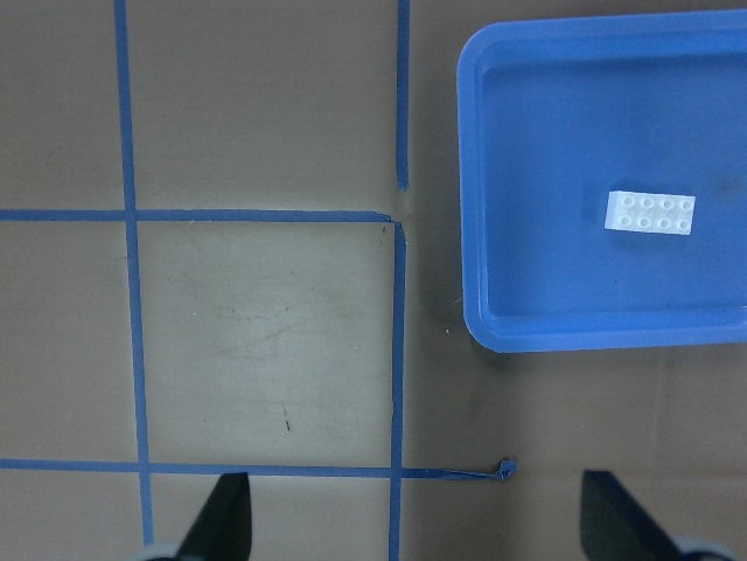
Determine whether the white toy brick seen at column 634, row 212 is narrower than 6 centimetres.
yep

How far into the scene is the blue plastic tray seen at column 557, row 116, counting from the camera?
46.2 centimetres

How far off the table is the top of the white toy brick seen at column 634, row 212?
2.3 centimetres

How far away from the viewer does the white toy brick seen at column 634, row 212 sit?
45.2 centimetres

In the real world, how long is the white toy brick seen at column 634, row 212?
6.9 centimetres

